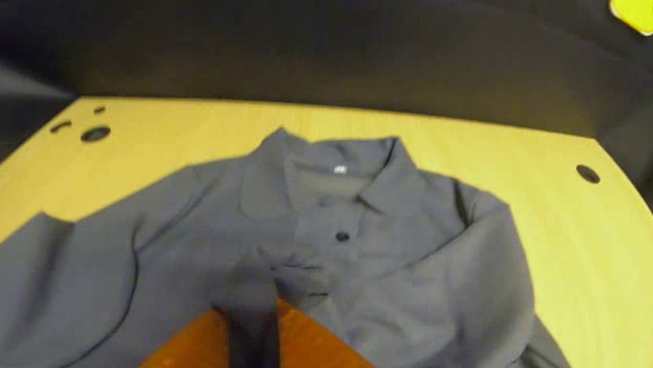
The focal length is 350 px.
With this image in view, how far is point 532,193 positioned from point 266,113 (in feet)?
1.478

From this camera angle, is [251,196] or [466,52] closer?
[251,196]

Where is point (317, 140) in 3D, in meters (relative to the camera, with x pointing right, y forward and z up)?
(-0.012, 0.492, 0.072)

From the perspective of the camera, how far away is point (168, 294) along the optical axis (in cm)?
26.7

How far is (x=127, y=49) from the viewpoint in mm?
406

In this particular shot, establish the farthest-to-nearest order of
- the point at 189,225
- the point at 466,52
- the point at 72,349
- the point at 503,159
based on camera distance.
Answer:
the point at 503,159 → the point at 466,52 → the point at 189,225 → the point at 72,349

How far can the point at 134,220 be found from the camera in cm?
31.1

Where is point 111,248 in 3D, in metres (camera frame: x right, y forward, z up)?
(-0.204, 0.276, -0.077)

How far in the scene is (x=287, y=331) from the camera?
116mm

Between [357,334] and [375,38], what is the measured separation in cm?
39.9

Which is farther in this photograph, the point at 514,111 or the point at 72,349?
the point at 514,111

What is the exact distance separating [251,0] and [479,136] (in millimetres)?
435

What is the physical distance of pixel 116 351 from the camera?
19.8cm

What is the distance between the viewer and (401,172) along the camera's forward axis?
42.4 cm

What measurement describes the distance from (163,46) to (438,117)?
466 mm

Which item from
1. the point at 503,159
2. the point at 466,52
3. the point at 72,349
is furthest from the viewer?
the point at 503,159

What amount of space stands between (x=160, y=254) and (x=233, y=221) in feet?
0.291

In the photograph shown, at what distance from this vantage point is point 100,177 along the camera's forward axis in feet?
1.260

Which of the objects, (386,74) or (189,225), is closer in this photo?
(189,225)

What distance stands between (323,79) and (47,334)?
0.503m

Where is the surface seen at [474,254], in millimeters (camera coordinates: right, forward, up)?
(154, 316, -82)

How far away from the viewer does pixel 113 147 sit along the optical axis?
43.5cm

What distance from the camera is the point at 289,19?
39.5 centimetres
